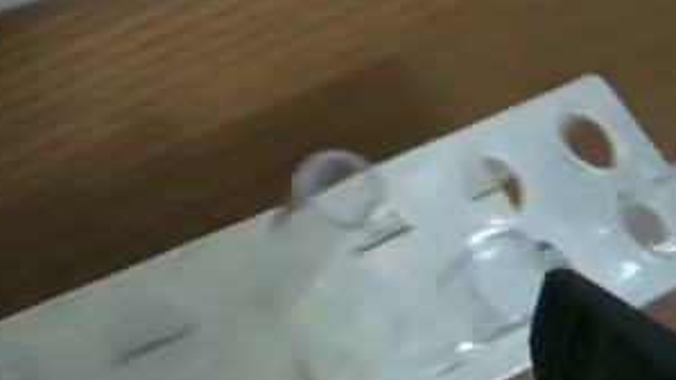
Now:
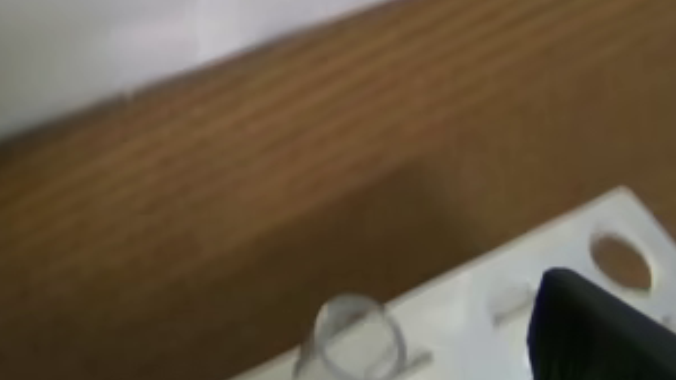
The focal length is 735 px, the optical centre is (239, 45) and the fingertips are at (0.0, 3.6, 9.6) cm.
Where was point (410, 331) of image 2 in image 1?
[390, 191]
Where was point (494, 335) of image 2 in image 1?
[467, 207]
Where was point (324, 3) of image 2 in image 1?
out of view
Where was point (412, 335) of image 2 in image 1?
[390, 200]
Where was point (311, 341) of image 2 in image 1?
[292, 199]
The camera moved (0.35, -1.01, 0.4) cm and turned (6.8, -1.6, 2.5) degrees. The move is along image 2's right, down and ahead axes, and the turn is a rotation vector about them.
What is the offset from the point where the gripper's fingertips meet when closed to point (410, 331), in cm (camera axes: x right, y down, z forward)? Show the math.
In image 1: (390, 191)
Lens distortion: small
Corrected for the turn = (390, 191) rotated by (-6.8, 1.6, -2.5) degrees = (425, 278)
Parallax in y = 278 - 331 = -53 px
Pixels from centre = 278 - 45 = 233 px
Depth = (focal length * move down - pixels from centre * move ahead) / parallax = (735 * (-1.01) - 233 * 0.4) / (-53) = (-742.35 - 93.2) / (-53) = -835.55 / (-53) = 15.8 cm
Right of the camera = (x - centre x) * depth / focal length = (410 - 239) * 15.8 / 735 = 3.7 cm
Down from the camera = (y - centre y) * depth / focal length = (331 - 45) * 15.8 / 735 = 6.1 cm
From the fingertips = (right, down, depth) - fingertips = (3.7, 6.1, 15.8) - (0.0, 3.6, 9.6) = (3.7, 2.5, 6.2) cm
Between the fingers? no
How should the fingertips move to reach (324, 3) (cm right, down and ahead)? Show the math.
In image 1: out of view, so can't triangulate
Depth by eye ≈ 32.5 cm
Right of the camera = (x - centre x) * depth / focal length = (324 - 239) * 32.5 / 735 = 3.8 cm
Down from the camera = (y - centre y) * depth / focal length = (3 - 45) * 32.5 / 735 = -1.9 cm
From the fingertips = (right, down, depth) - fingertips = (3.8, -1.9, 32.5) - (0.0, 3.6, 9.6) = (3.8, -5.5, 22.9) cm
Between the fingers? no
